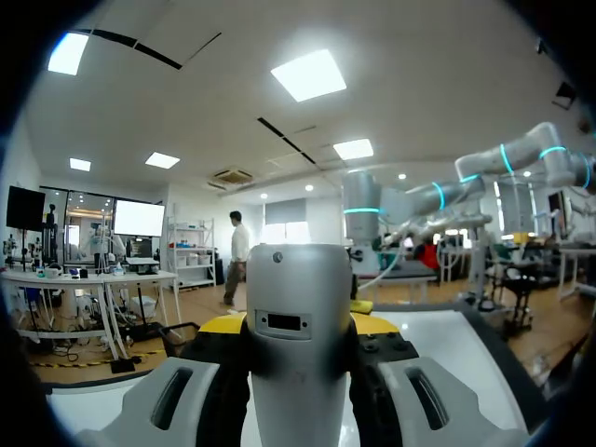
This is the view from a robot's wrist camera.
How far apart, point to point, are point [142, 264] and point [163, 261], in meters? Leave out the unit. 3.154
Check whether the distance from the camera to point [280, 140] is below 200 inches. Yes.
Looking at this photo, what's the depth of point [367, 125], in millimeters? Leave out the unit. 2419
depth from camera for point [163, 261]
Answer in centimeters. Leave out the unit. 393.9
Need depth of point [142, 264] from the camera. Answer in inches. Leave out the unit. 56.3
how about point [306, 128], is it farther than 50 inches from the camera Yes.
